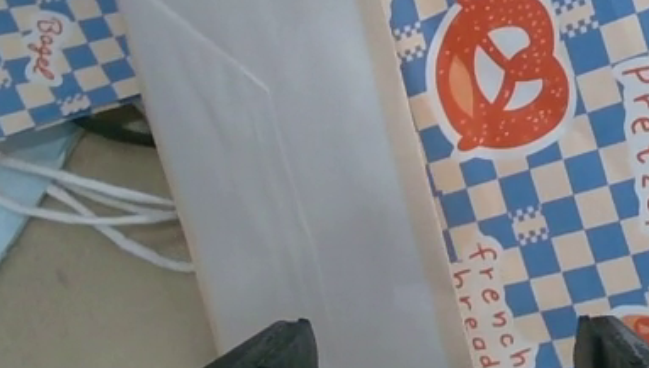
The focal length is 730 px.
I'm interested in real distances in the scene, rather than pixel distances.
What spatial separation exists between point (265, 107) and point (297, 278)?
58mm

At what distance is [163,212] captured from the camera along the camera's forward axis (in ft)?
1.20

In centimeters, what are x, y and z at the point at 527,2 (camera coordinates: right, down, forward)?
(6.1, -5.5, 21.5)

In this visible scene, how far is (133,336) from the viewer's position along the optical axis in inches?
13.75

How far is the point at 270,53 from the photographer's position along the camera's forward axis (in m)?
0.24

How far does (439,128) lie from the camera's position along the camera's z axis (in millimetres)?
238

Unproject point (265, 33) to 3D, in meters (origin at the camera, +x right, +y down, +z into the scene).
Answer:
(-0.017, -0.048, 0.243)

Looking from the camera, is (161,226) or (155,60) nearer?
(155,60)

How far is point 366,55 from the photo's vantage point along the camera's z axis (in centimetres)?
21.7

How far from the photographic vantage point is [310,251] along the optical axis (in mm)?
247

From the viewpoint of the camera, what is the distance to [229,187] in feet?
0.89

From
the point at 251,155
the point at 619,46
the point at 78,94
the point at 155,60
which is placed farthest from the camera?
the point at 78,94

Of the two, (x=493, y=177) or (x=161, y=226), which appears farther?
(x=161, y=226)

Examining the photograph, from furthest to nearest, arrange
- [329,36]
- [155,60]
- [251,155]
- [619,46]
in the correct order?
[155,60] > [251,155] > [329,36] > [619,46]

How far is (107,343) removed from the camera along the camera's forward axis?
1.132 feet

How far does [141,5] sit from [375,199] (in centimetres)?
11.9

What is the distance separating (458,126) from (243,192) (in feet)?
0.26

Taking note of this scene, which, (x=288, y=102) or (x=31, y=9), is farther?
(x=31, y=9)

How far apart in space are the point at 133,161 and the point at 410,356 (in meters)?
0.20

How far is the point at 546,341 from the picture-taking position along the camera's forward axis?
0.746 feet

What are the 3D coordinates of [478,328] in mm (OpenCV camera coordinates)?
(52, 48, 239)

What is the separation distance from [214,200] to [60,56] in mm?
126
